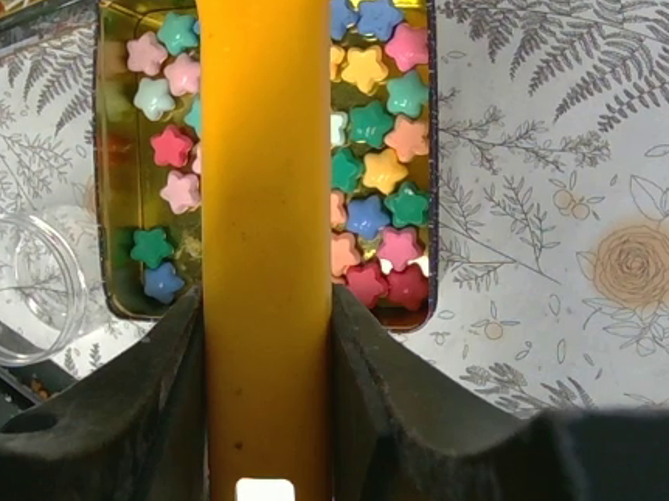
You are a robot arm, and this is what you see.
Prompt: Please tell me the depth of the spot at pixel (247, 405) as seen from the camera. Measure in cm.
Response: The camera is 11.3 cm from the spot at pixel (247, 405).

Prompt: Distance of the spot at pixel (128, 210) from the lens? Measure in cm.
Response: I'd estimate 36.7 cm.

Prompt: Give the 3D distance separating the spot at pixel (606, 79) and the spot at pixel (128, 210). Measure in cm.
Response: approx 25.9 cm

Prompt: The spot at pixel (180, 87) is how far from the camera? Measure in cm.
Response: Approximately 36.1 cm.

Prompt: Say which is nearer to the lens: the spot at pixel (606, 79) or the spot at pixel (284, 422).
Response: The spot at pixel (284, 422), it seems.

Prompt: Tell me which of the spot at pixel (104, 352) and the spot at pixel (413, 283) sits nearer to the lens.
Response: That would be the spot at pixel (413, 283).

